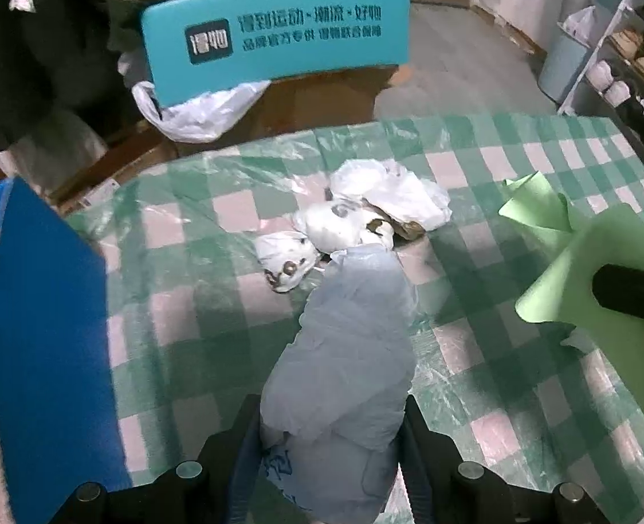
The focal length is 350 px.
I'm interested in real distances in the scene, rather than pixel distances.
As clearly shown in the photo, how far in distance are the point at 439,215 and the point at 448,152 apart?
106 millimetres

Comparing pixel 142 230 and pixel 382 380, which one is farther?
pixel 142 230

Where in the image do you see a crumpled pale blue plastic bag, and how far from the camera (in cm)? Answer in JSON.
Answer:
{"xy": [347, 362], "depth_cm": 9.7}

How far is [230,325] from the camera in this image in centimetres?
21.0

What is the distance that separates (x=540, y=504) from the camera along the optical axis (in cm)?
5.6

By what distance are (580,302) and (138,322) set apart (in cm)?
24.5

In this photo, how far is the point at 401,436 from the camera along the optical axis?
0.306 ft

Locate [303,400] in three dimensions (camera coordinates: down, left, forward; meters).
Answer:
(0.037, 0.005, 0.090)

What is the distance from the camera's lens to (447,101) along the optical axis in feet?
2.981

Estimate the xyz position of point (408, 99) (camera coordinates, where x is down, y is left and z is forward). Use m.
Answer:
(-0.463, -0.237, 0.895)

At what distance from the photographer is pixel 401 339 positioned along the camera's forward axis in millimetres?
107

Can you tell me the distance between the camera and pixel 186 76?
0.361 m

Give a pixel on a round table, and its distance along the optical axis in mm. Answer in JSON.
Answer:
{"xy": [513, 155], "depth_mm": 296}

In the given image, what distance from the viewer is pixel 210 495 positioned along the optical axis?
0.062 metres

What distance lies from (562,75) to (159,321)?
1.369 metres

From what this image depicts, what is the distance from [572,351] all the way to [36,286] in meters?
0.362

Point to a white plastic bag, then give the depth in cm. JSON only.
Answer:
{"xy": [198, 112], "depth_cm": 38.6}

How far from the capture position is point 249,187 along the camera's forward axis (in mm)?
254

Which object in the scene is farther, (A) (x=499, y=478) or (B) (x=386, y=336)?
(B) (x=386, y=336)

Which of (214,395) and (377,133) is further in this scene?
(377,133)
